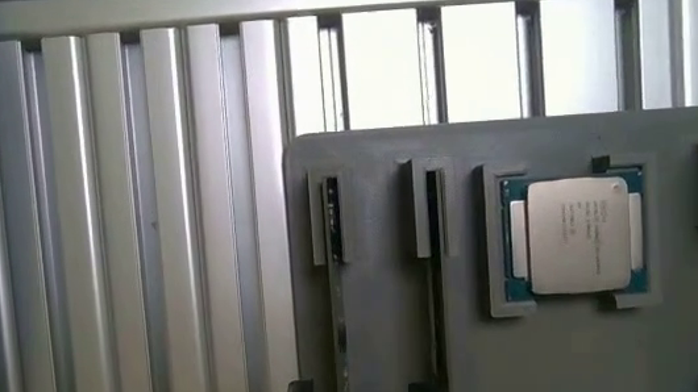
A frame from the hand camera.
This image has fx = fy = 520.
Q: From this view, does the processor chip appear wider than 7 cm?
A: No
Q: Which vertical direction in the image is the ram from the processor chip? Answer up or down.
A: Down
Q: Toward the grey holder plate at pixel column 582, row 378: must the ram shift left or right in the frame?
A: Right
